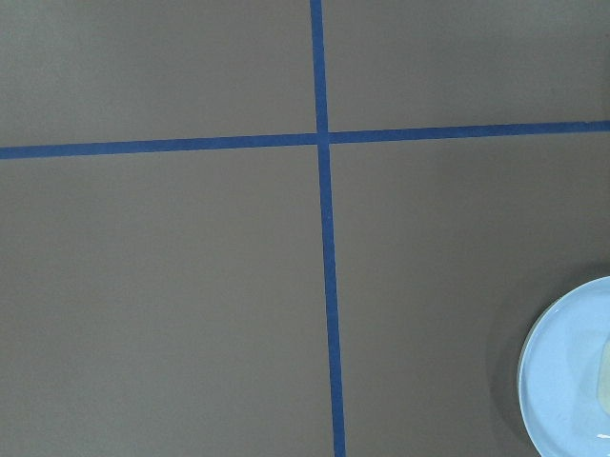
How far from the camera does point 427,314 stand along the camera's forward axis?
15.30 inches

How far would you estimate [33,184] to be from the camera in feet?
1.251

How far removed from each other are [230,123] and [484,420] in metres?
0.344

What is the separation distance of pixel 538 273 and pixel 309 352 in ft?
0.704

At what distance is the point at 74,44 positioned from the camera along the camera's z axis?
0.383m

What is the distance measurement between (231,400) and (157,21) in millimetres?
336

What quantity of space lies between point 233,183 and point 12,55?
0.724 feet

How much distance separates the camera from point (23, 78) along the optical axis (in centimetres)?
38.2

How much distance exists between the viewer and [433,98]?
1.281 ft

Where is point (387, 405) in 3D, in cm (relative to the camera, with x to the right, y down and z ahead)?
(7.2, 15.3, 38.7)

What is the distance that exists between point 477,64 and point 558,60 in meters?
0.074

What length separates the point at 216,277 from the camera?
0.385 metres

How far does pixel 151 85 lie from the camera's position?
15.13 inches

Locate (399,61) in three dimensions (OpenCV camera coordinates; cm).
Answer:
(8.4, -14.9, 39.0)

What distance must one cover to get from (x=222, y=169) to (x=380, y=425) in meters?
0.263

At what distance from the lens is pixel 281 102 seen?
387mm

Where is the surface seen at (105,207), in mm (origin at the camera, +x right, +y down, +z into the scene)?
(-173, -20, 383)

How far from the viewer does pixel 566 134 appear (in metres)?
0.393
